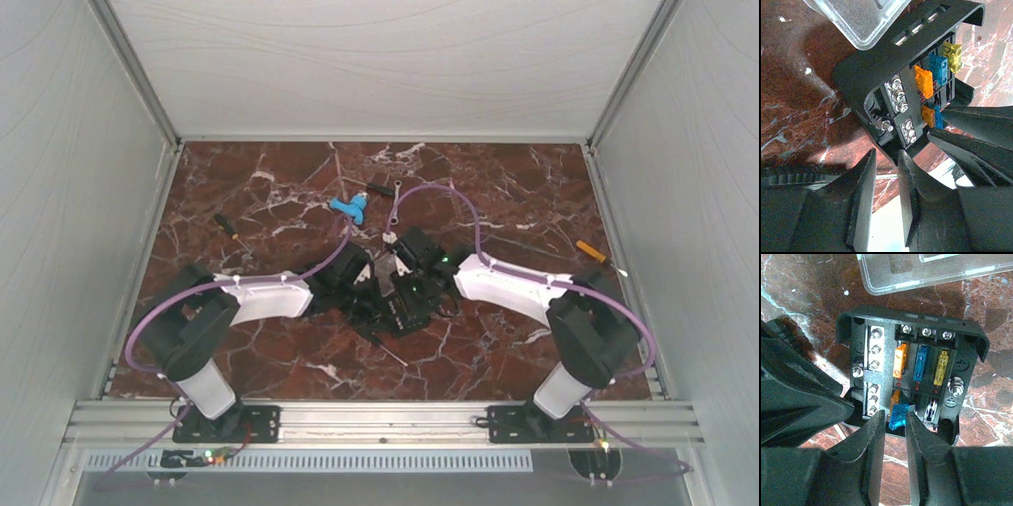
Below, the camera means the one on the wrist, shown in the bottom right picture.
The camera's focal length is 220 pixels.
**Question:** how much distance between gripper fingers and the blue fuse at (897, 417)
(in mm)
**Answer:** 7

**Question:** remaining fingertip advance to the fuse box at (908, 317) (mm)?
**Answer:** 29

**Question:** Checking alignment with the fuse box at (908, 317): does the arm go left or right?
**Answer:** right

